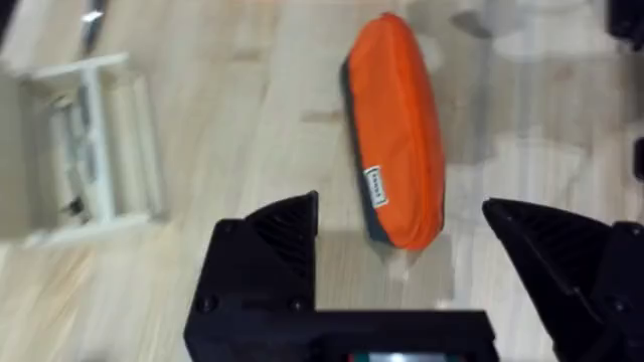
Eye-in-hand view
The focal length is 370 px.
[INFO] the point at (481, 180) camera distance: 0.394 m
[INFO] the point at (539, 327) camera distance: 0.363 m
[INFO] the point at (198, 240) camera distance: 0.384 m
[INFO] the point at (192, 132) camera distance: 0.408 m
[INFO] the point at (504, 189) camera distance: 0.392 m
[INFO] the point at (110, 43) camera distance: 0.432 m
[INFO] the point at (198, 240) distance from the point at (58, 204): 0.147 m
